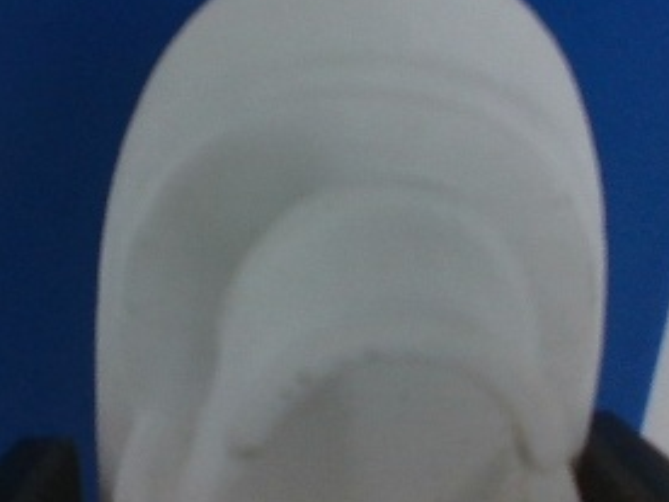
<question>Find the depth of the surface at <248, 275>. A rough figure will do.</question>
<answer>Roughly 12 centimetres</answer>
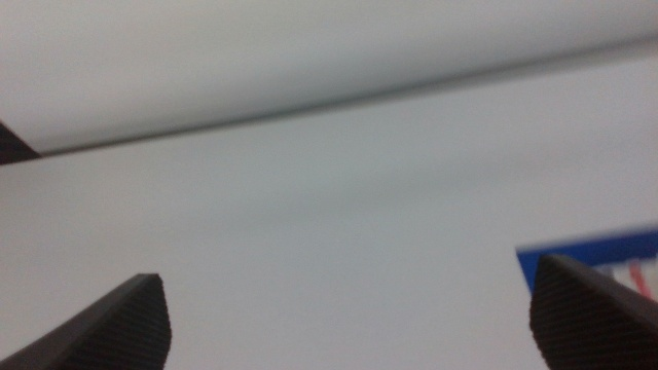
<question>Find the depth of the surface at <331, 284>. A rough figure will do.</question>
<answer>Roughly 48 centimetres</answer>
